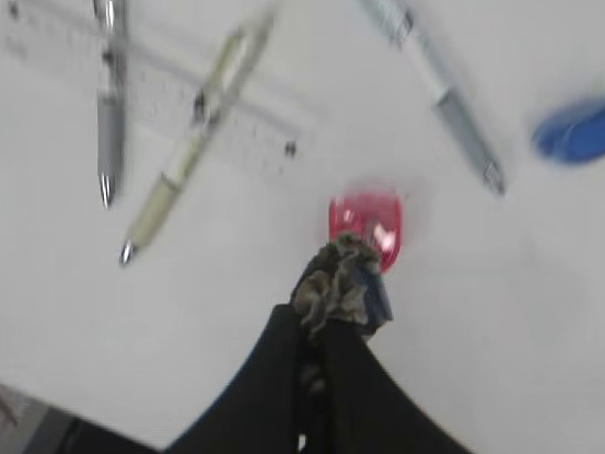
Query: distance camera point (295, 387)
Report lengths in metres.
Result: 0.094 m
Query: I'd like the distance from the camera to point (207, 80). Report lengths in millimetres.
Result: 271 mm
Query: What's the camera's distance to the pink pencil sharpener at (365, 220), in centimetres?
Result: 27.3 cm
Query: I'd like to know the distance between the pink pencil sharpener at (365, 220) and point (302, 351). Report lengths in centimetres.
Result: 17.4 cm
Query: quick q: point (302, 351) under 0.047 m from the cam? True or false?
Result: False
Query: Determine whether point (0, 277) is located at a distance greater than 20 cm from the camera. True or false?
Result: True
